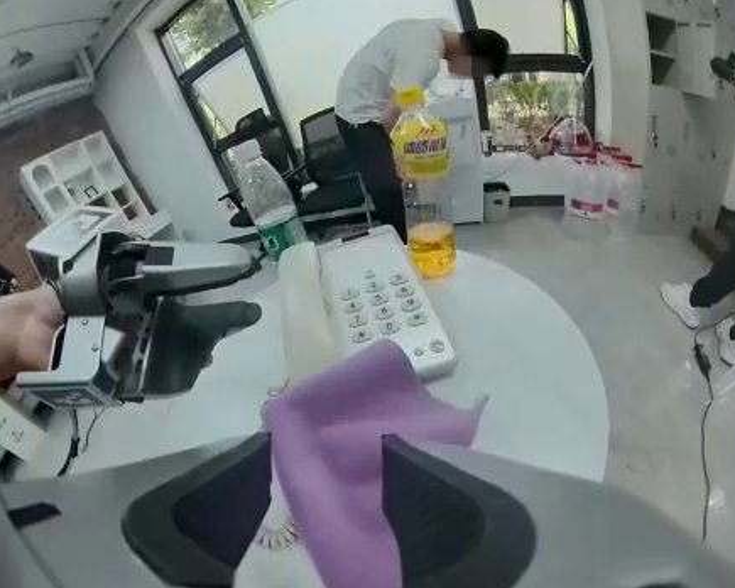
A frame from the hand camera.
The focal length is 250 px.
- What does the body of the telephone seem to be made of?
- It seems to be made of hard plastic.
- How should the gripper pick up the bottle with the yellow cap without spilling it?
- Grip its sides gently, keep upright
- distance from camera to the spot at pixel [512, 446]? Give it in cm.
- roughly 17.9 centimeters
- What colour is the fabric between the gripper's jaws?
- The fabric is purple.
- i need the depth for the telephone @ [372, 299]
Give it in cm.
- roughly 27.7 centimeters
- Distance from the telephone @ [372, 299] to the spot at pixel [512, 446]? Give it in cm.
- roughly 19.2 centimeters
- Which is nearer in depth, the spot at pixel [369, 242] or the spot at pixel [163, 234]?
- the spot at pixel [369, 242]
